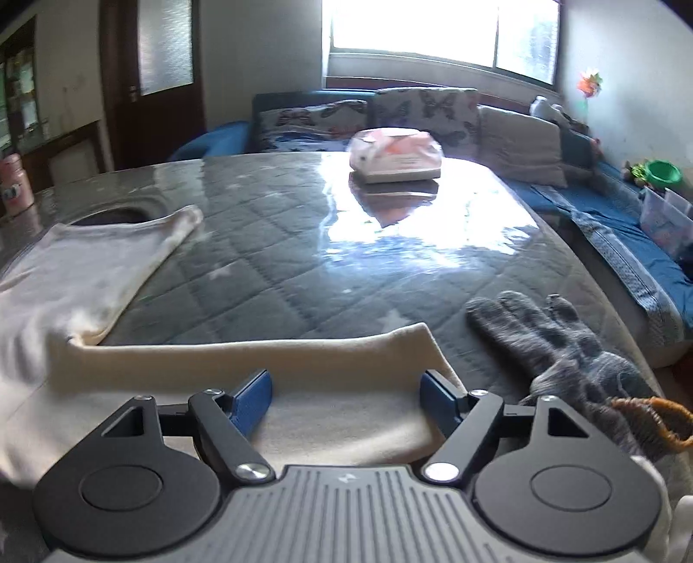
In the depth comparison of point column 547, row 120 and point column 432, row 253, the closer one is point column 432, row 253.
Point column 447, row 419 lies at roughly 10.5 centimetres from the camera.
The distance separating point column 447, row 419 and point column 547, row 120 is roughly 231.2 centimetres.
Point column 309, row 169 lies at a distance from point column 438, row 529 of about 47.7 centimetres.
